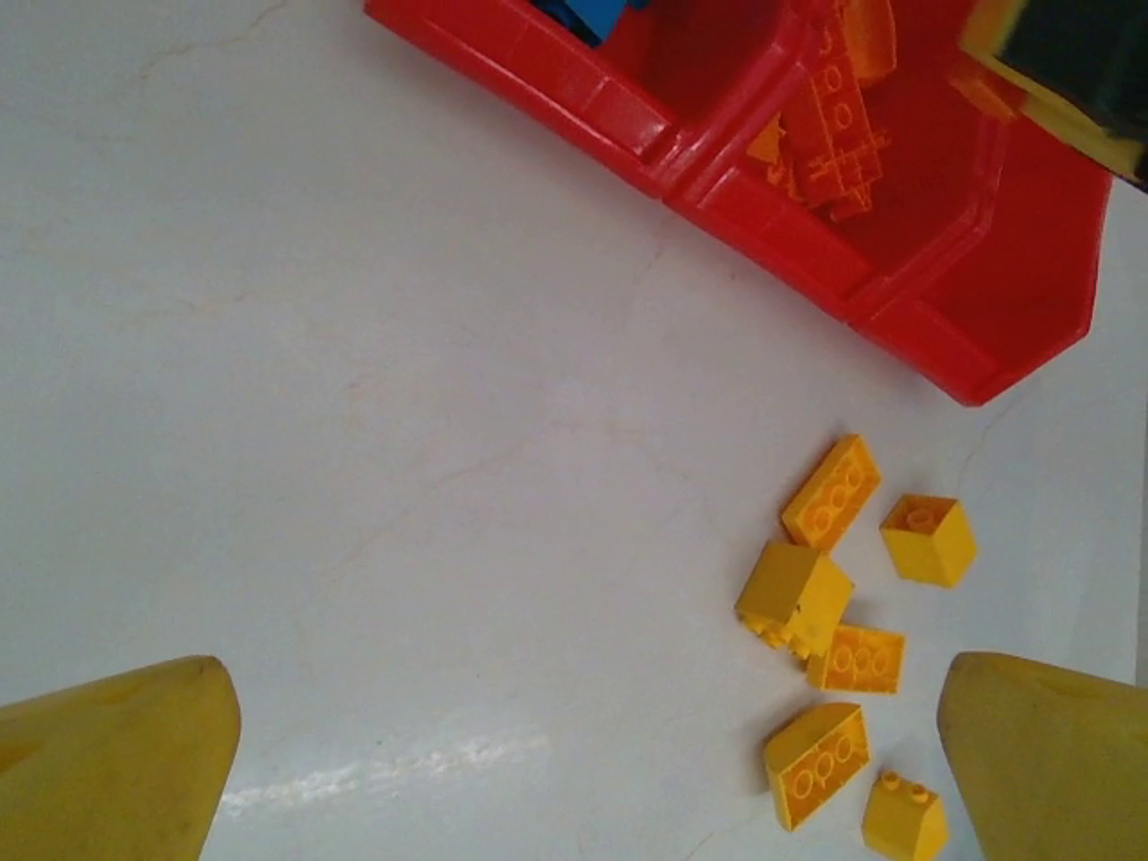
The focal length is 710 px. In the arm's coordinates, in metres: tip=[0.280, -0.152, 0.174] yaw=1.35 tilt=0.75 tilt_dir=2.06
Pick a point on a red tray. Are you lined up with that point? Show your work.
Red tray: at (675, 103)
Spot straight below the gripper: (299, 549)
Gap right in the image ≈ 0.124 m
Gap up in the image ≈ 0.158 m
Image right, in the arm's axes = (cos(yaw), sin(yaw)) = (cos(1.35), sin(1.35)) = (0.219, 0.976)
Image up, in the arm's axes = (-sin(yaw), cos(yaw)) = (-0.976, 0.219)
Move = gap right · image right + gap up · image up = 0.124 · (0.219, 0.976) + 0.158 · (-0.976, 0.219) = (-0.127, 0.156) m
New position = tip + move = (0.280, -0.152) + (-0.127, 0.156) = (0.153, 0.004) m
Distance to move = √((-0.127)² + 0.156²) = 0.201 m
Lined up (within 0.02 m)? 0.201 ≥ 0.02, so no
